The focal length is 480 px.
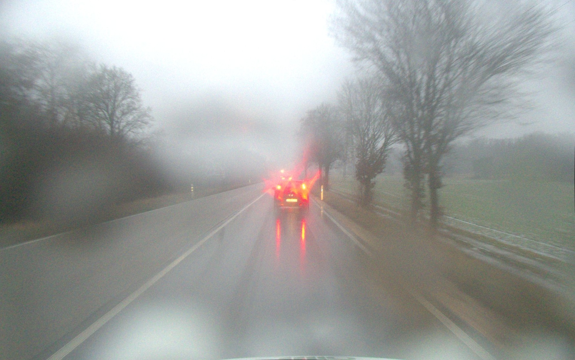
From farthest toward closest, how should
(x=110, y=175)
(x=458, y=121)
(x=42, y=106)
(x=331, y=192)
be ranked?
1. (x=331, y=192)
2. (x=110, y=175)
3. (x=42, y=106)
4. (x=458, y=121)

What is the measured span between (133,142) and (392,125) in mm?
55115

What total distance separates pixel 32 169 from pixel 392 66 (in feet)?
50.0

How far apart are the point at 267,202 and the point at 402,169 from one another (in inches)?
267

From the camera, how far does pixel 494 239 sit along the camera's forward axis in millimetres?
26273

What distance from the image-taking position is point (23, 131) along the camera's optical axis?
19.7 metres

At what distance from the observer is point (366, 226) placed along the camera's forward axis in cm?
1572

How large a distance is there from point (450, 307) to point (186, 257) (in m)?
5.10

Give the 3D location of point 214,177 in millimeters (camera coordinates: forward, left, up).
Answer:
(59340, 9504, -41)

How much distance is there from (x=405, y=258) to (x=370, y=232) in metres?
4.57

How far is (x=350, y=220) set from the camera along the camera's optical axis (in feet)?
59.9

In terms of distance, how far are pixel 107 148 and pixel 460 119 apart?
2097 cm

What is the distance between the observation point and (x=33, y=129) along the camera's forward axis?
20.5 m

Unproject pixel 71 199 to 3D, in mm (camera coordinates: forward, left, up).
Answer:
(22969, 10502, -1039)

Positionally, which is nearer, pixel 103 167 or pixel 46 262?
pixel 46 262

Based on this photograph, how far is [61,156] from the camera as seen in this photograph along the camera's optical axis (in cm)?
2480

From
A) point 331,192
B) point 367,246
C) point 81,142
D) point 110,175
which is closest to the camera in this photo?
point 367,246

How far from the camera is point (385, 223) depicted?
55.9ft

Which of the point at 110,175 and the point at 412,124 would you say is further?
the point at 110,175

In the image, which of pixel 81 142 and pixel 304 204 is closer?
pixel 304 204

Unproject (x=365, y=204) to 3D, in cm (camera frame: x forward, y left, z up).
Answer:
(3514, -532, -190)

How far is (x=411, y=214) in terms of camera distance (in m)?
22.9

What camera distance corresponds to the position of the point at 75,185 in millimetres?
23134
